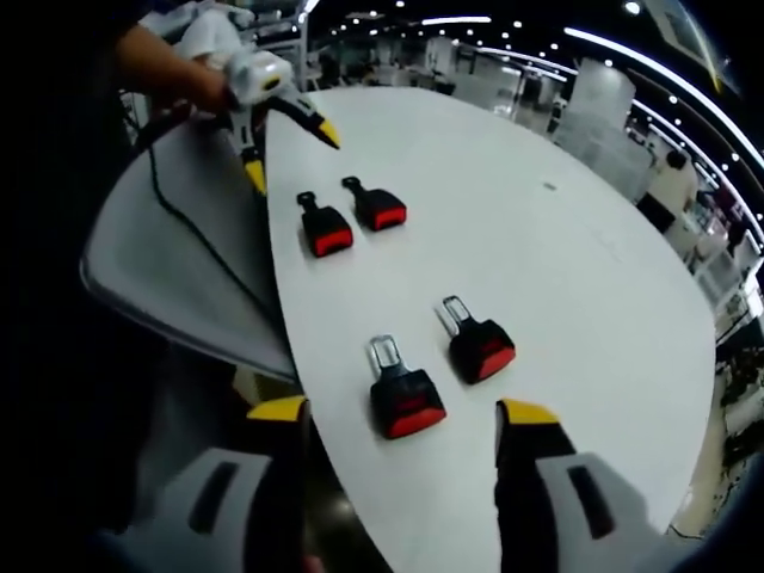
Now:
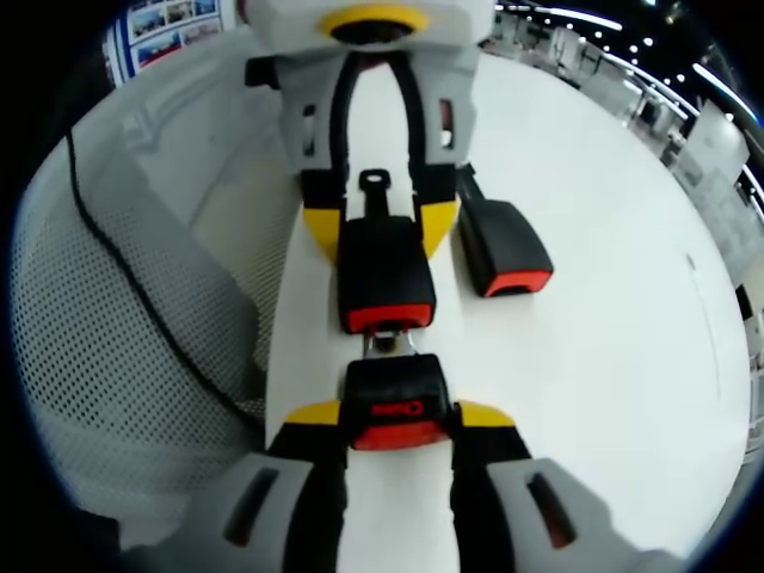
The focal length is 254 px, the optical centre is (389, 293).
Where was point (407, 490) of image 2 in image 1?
[369, 316]
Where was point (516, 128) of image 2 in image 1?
[386, 146]
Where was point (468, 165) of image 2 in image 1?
[353, 178]
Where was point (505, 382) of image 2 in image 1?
[399, 260]
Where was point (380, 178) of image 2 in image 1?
[308, 196]
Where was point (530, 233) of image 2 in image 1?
[391, 195]
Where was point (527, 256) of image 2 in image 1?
[389, 204]
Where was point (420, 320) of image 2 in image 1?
[346, 240]
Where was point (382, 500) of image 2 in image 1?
[358, 326]
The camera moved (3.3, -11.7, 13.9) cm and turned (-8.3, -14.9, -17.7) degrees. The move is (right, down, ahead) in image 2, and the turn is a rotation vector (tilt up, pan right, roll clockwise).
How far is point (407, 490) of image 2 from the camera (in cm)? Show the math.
In image 1: (369, 316)
Lens distortion: too large to triangulate
Estimated depth ≈ 10.8 cm
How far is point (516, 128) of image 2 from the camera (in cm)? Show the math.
In image 1: (386, 146)
Lens distortion: too large to triangulate
Estimated depth ≈ 29.8 cm
